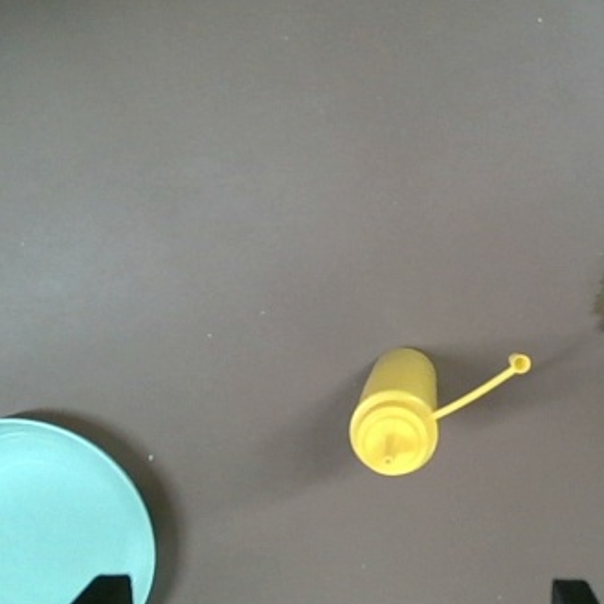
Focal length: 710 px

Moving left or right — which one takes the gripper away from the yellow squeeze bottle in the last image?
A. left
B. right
A. left
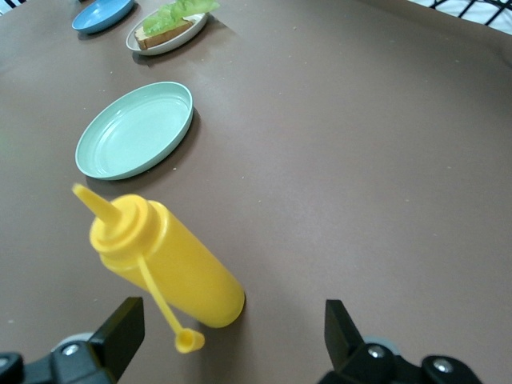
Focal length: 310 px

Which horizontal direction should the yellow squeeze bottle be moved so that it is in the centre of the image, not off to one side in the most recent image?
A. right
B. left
A. right
